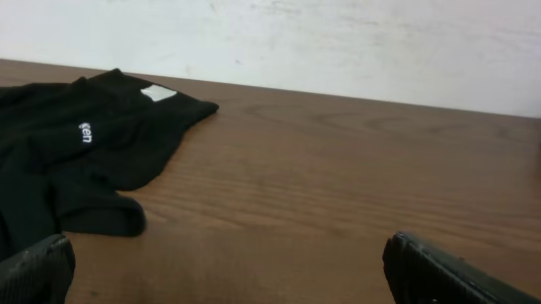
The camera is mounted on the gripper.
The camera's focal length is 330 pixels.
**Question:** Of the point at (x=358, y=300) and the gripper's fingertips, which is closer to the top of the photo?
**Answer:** The gripper's fingertips are closer to the top edge than the point at (x=358, y=300).

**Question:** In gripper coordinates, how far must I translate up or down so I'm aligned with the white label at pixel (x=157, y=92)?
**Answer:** The gripper should go 9.4 centimetres down.

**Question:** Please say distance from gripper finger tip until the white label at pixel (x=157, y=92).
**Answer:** I'd put it at 44.0 centimetres.

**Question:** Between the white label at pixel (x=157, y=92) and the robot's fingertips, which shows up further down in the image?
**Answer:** The robot's fingertips are further down in the image.

